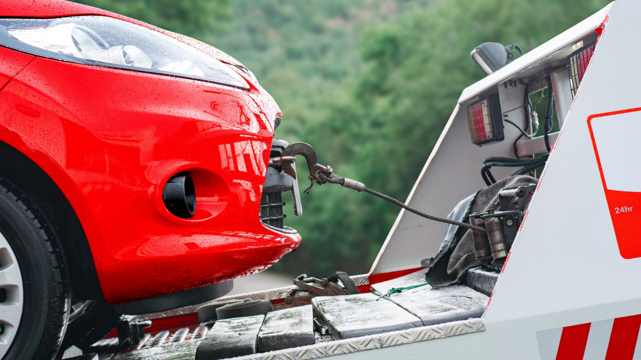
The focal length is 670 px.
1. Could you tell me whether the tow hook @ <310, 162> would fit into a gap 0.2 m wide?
yes
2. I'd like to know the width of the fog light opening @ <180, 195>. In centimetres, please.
8.6 cm
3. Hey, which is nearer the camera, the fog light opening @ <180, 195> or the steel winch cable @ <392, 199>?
the fog light opening
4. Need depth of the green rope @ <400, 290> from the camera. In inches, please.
90.5 in
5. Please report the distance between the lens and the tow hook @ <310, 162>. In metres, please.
2.062 m
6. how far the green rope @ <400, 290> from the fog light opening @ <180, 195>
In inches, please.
36.7 in
